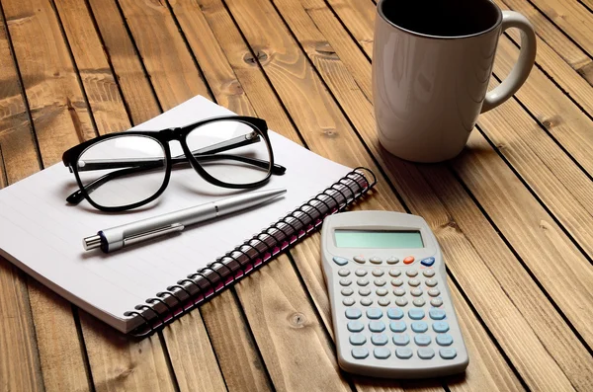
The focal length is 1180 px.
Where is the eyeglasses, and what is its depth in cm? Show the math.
Pixel: (153, 161)
Endpoints: (74, 175), (270, 145)
Apparent size = √((270 − 74)² + (175 − 145)²) = 198 px
Real size ≈ 13.3 cm
Distance from the camera = focal length × real size / apparent size = 1180 × 13.3 / 198 = 79.3 cm
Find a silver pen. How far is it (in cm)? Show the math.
Pixel: (173, 221)
Endpoints: (82, 245), (286, 190)
Apparent size = √((286 − 82)² + (245 − 190)²) = 211 px
Real size ≈ 13.4 cm
Distance from the camera = focal length × real size / apparent size = 1180 × 13.4 / 211 = 74.9 cm
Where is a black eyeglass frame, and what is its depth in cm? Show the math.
Pixel: (165, 141)
Endpoints: (70, 171), (270, 143)
Apparent size = √((270 − 70)² + (171 − 143)²) = 202 px
Real size ≈ 13.5 cm
Distance from the camera = focal length × real size / apparent size = 1180 × 13.5 / 202 = 78.9 cm
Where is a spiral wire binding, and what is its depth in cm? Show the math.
Pixel: (250, 254)
Endpoints: (131, 331), (373, 175)
Apparent size = √((373 − 131)² + (331 − 175)²) = 288 px
Real size ≈ 18.0 cm
Distance from the camera = focal length × real size / apparent size = 1180 × 18.0 / 288 = 73.8 cm
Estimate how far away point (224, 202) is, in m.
0.765
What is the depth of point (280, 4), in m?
1.025
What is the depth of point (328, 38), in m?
0.980
